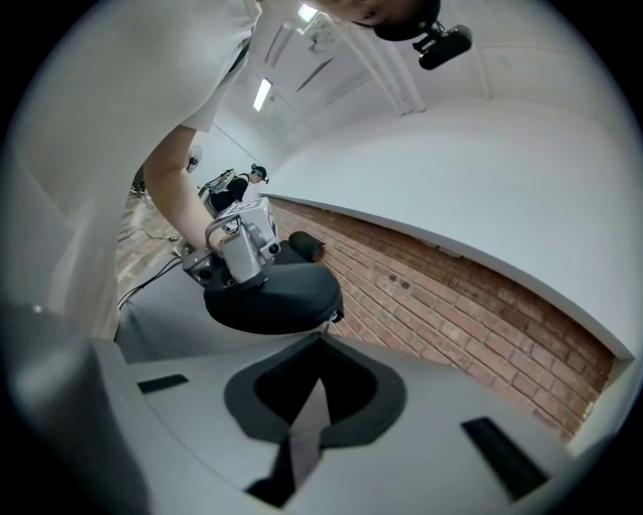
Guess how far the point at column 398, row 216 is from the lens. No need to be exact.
0.68 m
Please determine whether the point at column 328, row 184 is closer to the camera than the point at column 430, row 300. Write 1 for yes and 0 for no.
0
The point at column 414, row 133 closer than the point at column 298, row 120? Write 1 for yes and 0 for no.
1
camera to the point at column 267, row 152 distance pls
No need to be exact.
3.29 m
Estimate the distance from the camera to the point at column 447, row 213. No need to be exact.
0.52 m
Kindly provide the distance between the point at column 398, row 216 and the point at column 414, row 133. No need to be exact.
0.88 m
